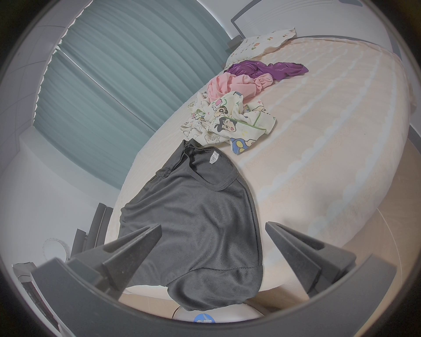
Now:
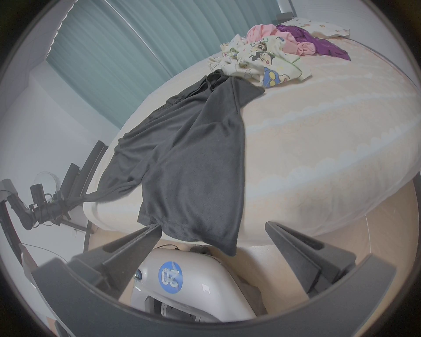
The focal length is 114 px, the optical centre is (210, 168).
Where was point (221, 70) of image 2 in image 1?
[194, 140]
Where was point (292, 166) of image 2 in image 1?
[268, 247]
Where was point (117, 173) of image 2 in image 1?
hidden
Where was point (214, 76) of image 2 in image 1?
[189, 148]
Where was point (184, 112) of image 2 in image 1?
[174, 189]
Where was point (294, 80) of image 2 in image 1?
[261, 137]
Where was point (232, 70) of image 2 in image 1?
[204, 142]
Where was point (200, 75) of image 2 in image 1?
[179, 135]
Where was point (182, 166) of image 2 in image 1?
[188, 254]
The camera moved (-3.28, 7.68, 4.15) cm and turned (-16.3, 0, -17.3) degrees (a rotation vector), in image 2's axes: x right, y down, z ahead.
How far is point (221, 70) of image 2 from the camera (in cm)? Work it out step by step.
In image 1: (194, 140)
Lens distortion: too large to triangulate
Depth by eye ≈ 21.9 cm
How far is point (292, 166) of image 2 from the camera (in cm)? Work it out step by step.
In image 1: (268, 247)
Lens distortion: too large to triangulate
Depth by eye ≈ 9.1 cm
